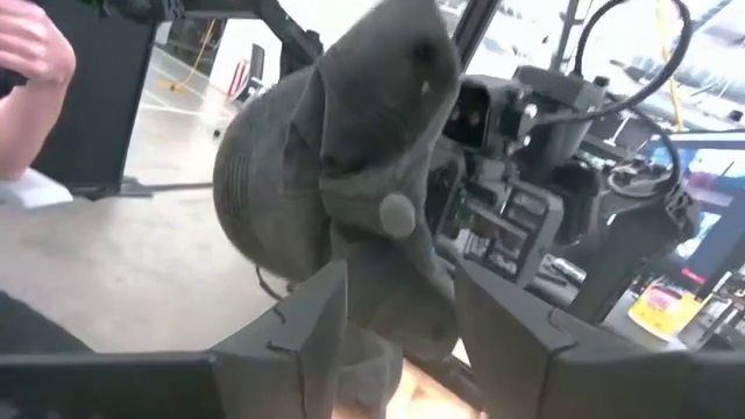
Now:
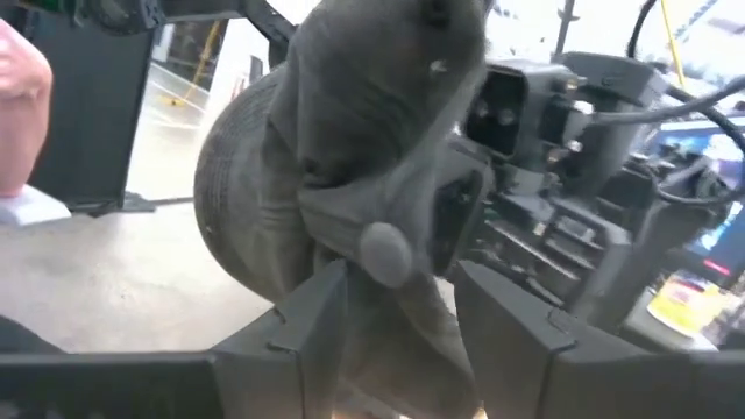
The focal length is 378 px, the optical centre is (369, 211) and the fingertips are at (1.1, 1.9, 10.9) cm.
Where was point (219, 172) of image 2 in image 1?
[238, 168]
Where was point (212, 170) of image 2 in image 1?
[231, 166]
